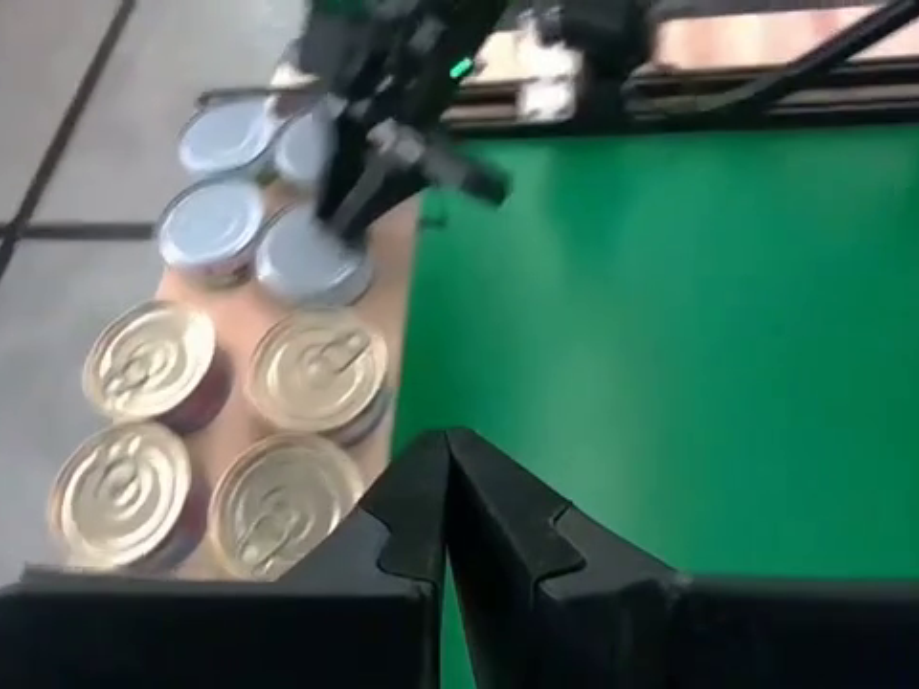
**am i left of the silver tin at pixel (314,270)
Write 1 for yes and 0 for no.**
0

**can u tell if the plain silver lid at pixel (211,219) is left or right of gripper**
left

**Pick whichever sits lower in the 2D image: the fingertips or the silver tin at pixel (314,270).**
the fingertips

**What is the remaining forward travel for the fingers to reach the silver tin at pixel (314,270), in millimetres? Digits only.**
316

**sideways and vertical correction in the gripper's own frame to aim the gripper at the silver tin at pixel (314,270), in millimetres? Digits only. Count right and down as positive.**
[-65, 36]

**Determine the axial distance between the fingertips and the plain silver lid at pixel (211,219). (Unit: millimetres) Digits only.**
372

